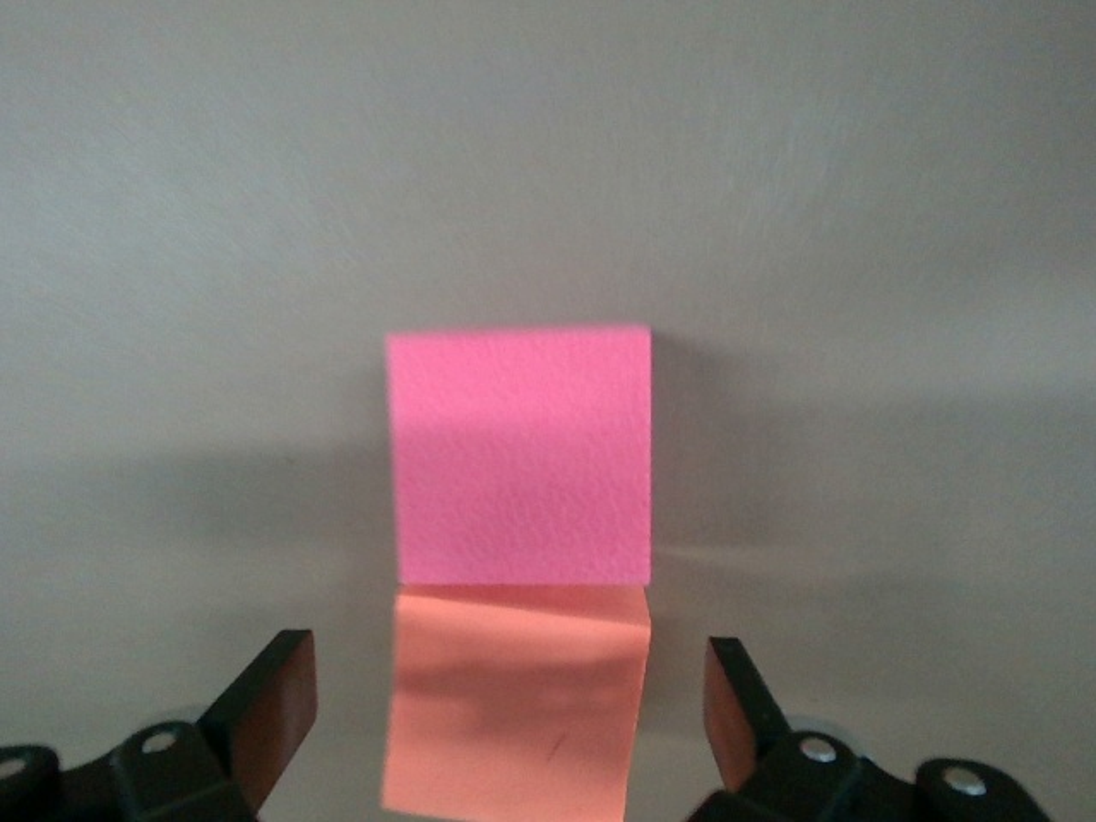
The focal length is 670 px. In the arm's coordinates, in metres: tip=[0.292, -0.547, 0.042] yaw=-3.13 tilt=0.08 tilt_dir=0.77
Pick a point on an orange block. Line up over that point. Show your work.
Orange block: at (514, 696)
Where the gripper would land: (511, 669)
Error right in the picture ~ 0.002 m
Error up in the picture ~ -0.002 m
Picture right, in the arm's axes = (cos(yaw), sin(yaw)) = (cos(-3.13), sin(-3.13)) = (-1.000, -0.012)
Picture up, in the arm's axes = (-sin(yaw), cos(yaw)) = (0.012, -1.000)
Move = error right * picture right + error up * picture up = 0.002 * (-1.000, -0.012) + (-0.002) * (0.012, -1.000) = (-0.002, 0.002) m
New position = tip + move = (0.292, -0.547) + (-0.002, 0.002) = (0.290, -0.545) m
Length of the move = sqrt((-0.002)**2 + 0.002**2) = 0.003 m
Lined up already (within 0.02 m)? 0.003 < 0.02, so yes
